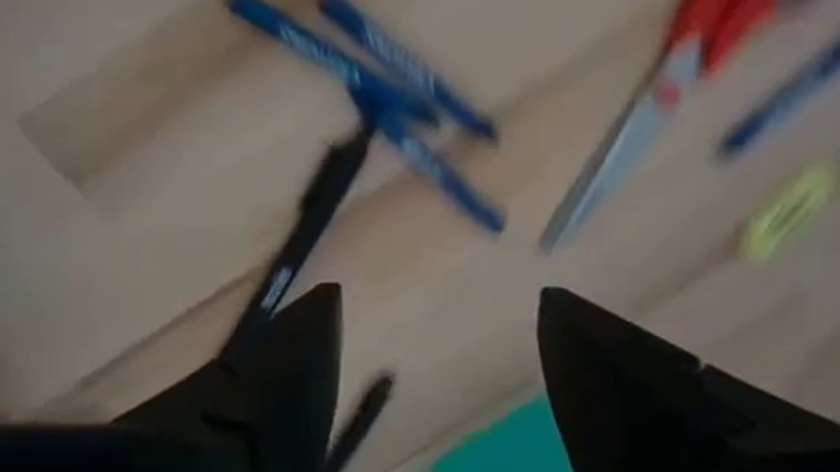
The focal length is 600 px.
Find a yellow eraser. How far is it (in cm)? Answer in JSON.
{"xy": [802, 201], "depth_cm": 28.9}
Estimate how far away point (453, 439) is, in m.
0.309
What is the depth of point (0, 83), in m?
0.193
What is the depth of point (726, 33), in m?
0.236
